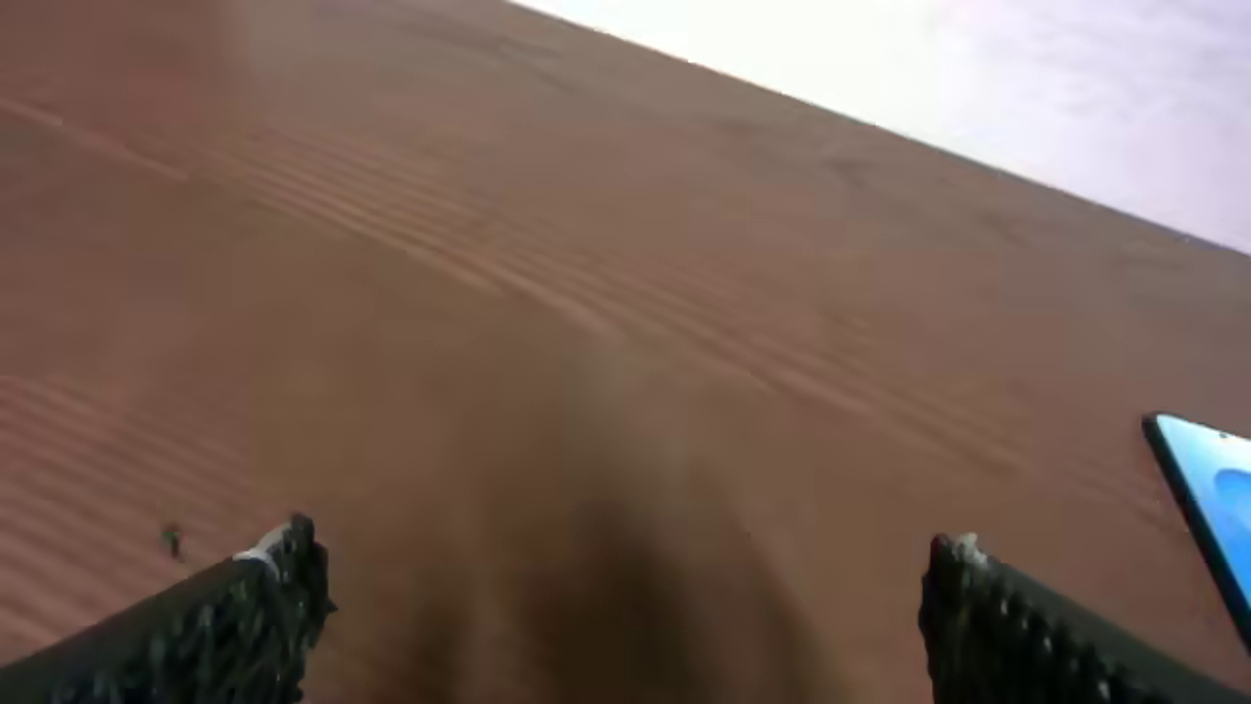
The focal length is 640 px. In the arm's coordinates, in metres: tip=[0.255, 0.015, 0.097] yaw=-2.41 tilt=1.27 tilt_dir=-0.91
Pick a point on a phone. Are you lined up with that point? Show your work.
Phone: at (1201, 452)
Spot straight below the gripper: below the picture
Gap right in the picture ≈ 0.307 m
Gap up in the picture ≈ 0.144 m
Picture right, in the arm's axes = (cos(yaw), sin(yaw)) = (cos(-2.41), sin(-2.41)) = (-0.744, -0.668)
Picture up, in the arm's axes = (-sin(yaw), cos(yaw)) = (0.668, -0.744)
Move = gap right × picture right + gap up × picture up = 0.307 × (-0.744, -0.668) + 0.144 × (0.668, -0.744) = (-0.132, -0.312) m
New position = tip + move = (0.255, 0.015) + (-0.132, -0.312) = (0.123, -0.297) m
Distance to move = √((-0.132)² + (-0.312)²) = 0.339 m
Lined up (within 0.02 m)? 0.339 ≥ 0.02, so no
